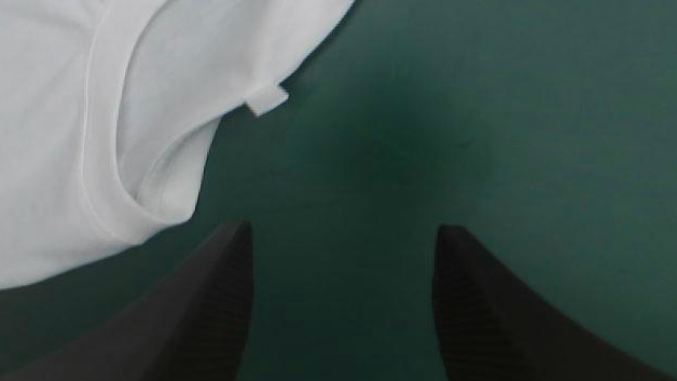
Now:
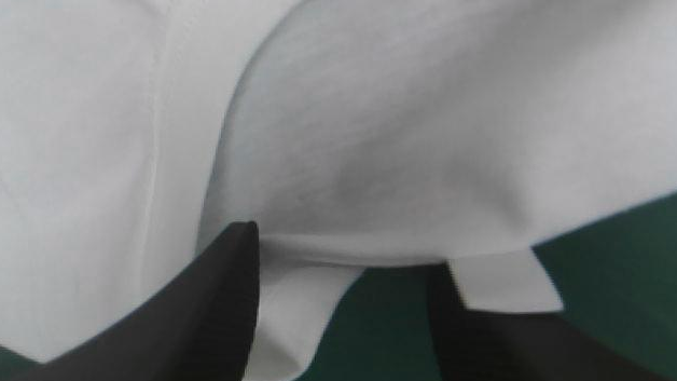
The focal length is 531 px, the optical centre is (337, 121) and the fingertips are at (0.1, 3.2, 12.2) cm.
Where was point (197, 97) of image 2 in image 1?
[107, 68]
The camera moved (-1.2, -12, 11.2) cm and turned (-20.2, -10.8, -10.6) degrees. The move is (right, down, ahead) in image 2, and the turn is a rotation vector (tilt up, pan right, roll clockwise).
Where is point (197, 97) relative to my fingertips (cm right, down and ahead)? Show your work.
Match in image 1: (107, 68)
Lens distortion: small
Corrected for the turn = (107, 68) rotated by (20.2, 10.8, 10.6) degrees = (231, -163)
Disparity in y = -163 − 97 = -260 px
Pixels from centre = -163 − 121 = -284 px
Depth = (focal length × move down − pixels from centre × move ahead) ÷ disparity = (531 × (-12) − (-284) × 11.2) ÷ (-260) = (-6372 − (-3180.8)) ÷ (-260) = -3191.2 ÷ (-260) = 12.3 cm
Right of the camera = (x − centre x) × depth ÷ focal length = (197 − 337) × 12.3 ÷ 531 = -3.2 cm
Down from the camera = (y − centre y) × depth ÷ focal length = (97 − 121) × 12.3 ÷ 531 = -0.6 cm
Offset = (right, down, depth) − fingertips = (-3.2, -0.6, 12.3) − (0.1, 3.2, 12.2) = (-3.3, -3.8, 0.1) cm
Between the fingers? no
